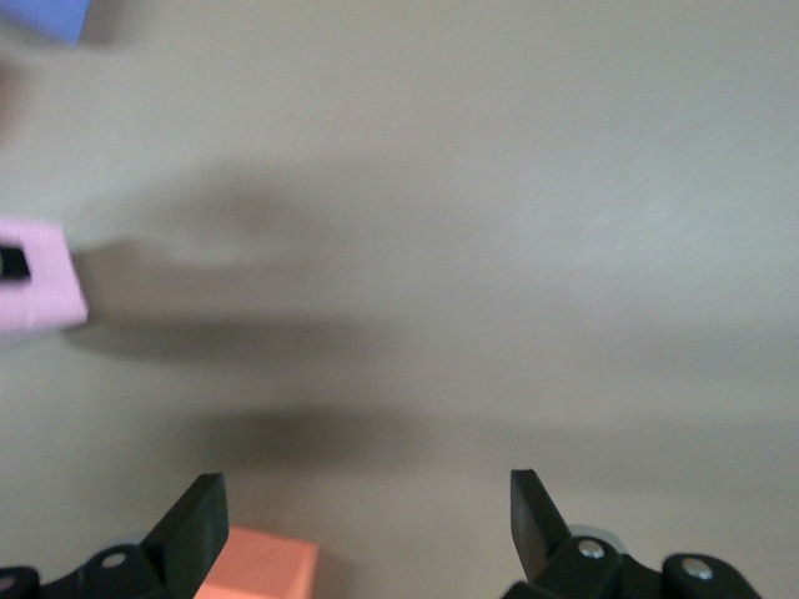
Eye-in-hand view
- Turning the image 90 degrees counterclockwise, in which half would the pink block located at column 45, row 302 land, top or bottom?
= bottom
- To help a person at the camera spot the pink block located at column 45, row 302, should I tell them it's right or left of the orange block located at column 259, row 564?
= left
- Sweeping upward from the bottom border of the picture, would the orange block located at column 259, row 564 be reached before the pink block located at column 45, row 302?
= yes
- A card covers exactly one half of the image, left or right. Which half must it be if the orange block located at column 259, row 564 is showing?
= right
